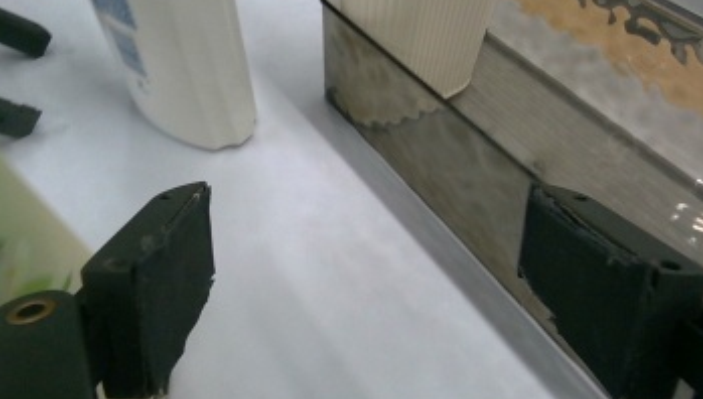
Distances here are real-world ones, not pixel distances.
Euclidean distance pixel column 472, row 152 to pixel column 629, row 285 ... 13 cm
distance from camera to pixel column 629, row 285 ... 7 cm
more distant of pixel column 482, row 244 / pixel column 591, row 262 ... pixel column 482, row 244
